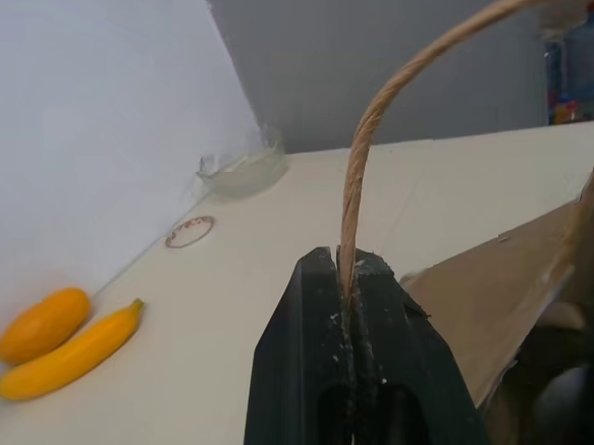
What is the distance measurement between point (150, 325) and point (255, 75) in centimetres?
56.7

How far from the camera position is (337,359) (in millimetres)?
60

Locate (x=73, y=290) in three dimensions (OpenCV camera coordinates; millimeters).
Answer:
(-301, 92, 540)

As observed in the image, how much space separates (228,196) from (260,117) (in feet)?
0.849

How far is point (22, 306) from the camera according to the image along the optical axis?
1.765ft

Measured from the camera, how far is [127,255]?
2.144ft

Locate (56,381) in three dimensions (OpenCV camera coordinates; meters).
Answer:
(-0.267, 0.177, 0.442)

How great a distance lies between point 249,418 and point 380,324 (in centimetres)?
2.5

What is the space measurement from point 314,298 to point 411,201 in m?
0.436

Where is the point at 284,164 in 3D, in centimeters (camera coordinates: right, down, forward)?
(-2.2, -10.3, 71.9)

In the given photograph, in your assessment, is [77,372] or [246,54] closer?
[77,372]

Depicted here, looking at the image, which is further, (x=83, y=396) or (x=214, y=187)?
(x=214, y=187)

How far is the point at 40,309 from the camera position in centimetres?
51.4

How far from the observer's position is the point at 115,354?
45.8 cm

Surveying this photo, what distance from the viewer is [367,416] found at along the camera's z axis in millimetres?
61

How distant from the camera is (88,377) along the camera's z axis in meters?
0.444

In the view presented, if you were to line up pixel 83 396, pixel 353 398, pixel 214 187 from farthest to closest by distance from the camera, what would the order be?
1. pixel 214 187
2. pixel 83 396
3. pixel 353 398

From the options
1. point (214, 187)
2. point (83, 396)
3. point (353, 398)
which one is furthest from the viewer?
point (214, 187)

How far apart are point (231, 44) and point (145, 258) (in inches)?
18.44

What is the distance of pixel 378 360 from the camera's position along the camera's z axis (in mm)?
60

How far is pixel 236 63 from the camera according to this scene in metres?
0.840

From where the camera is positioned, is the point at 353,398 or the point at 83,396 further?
the point at 83,396
